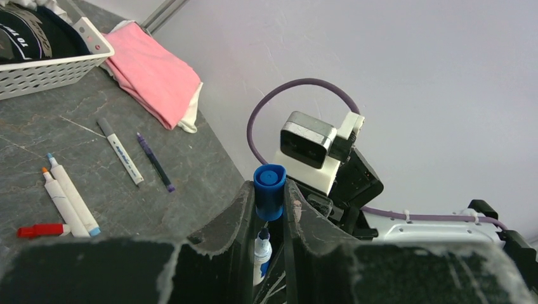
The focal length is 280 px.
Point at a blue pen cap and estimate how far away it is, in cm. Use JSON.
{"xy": [269, 174], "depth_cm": 13.9}
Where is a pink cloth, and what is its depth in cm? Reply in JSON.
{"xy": [155, 77], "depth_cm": 57.1}
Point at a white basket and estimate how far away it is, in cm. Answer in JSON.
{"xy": [28, 77], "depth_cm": 30.1}
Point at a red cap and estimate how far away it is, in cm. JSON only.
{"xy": [42, 229], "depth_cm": 26.6}
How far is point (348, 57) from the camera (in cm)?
68.0
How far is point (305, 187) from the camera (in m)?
0.248
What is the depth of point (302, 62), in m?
0.708
